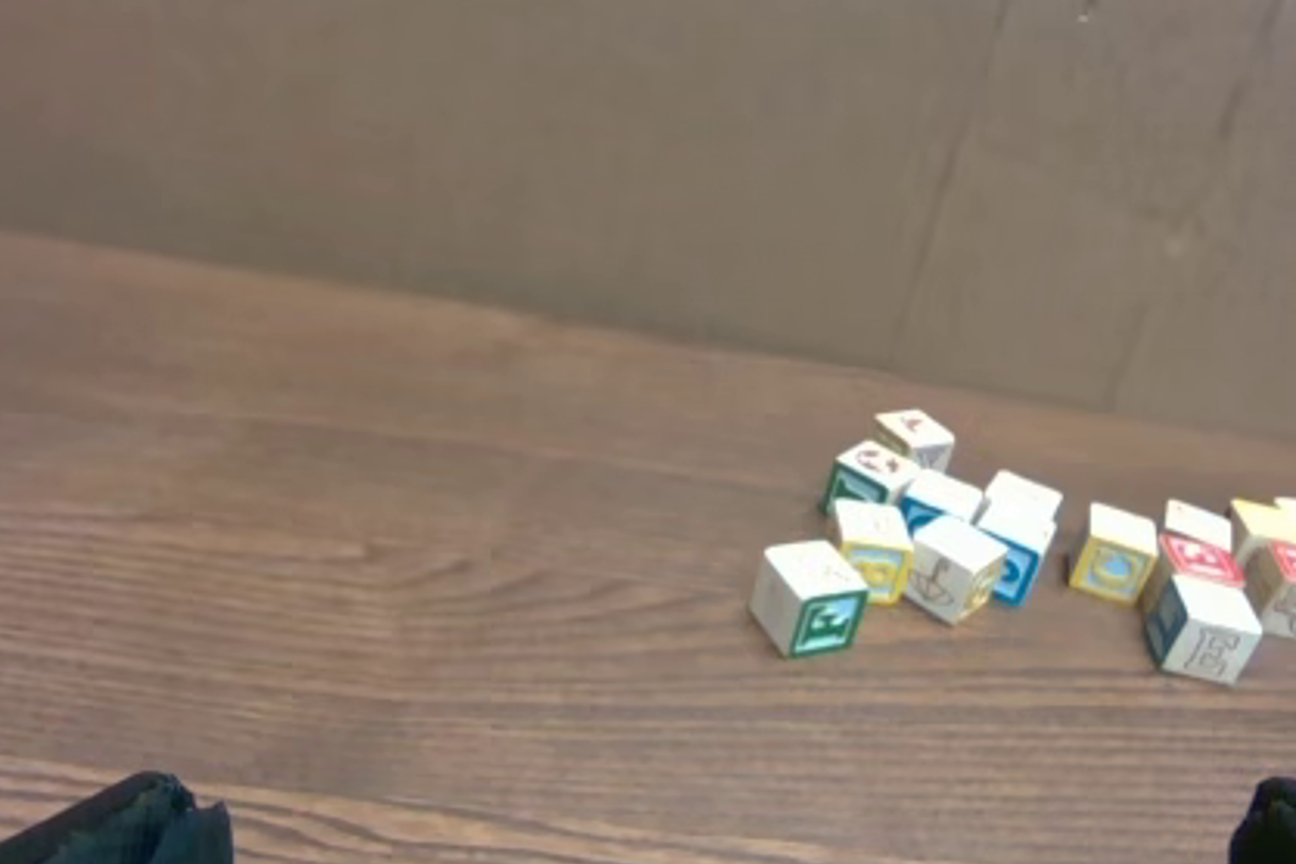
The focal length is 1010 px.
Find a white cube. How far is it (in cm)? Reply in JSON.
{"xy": [1204, 632], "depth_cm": 40.1}
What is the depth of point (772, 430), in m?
0.535
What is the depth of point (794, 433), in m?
0.539
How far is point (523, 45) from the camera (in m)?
0.545
